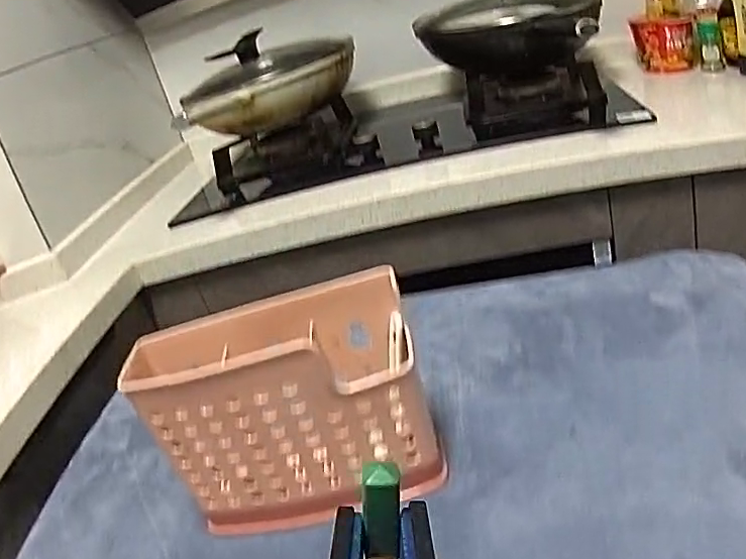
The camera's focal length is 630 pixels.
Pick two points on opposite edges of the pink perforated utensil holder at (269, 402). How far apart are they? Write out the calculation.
Physical span: about 16.0 cm
Edges: (249, 305), (308, 523)
Span in the image = sqrt((308 - 249)^2 + (523 - 305)^2) = 226 px
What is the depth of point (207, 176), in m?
1.171
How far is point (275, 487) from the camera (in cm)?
42.0
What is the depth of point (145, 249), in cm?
89.7
